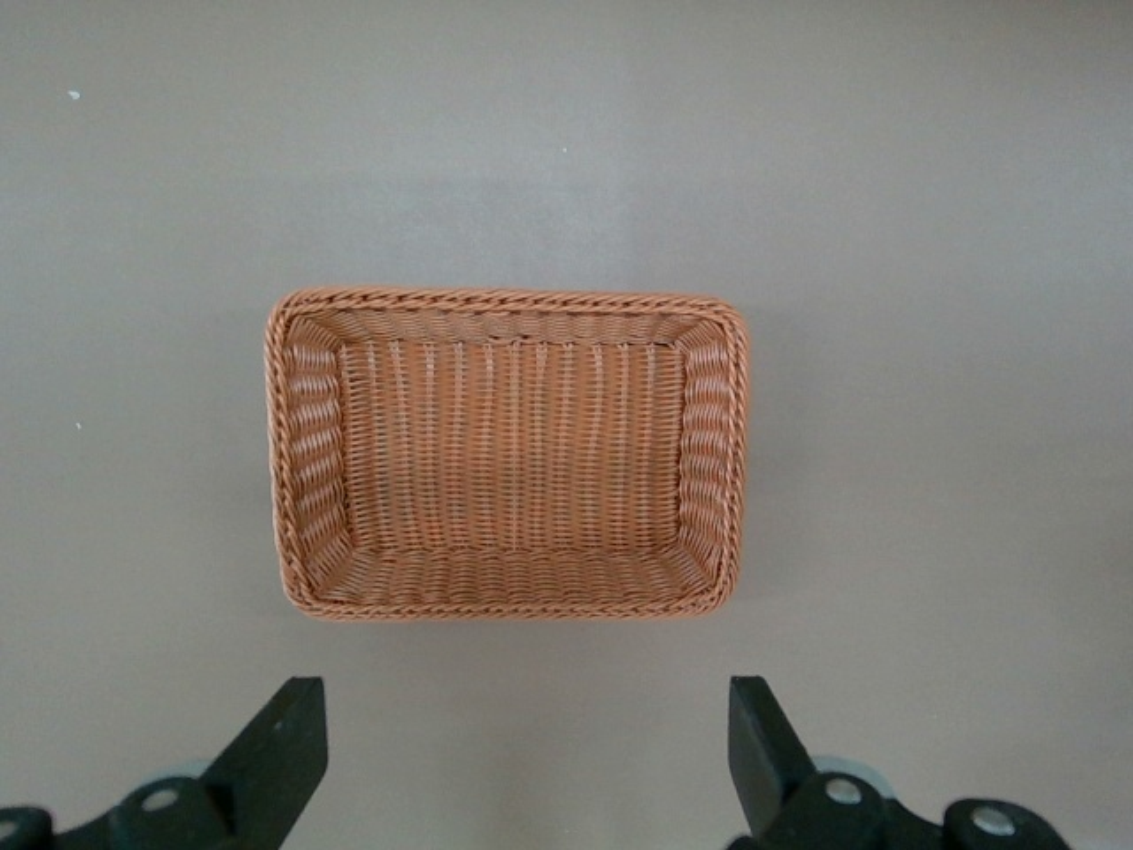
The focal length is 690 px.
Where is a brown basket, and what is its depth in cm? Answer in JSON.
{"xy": [489, 452], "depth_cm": 55.4}
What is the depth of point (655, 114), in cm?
52.5
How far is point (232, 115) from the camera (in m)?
0.50
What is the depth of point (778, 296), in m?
0.55
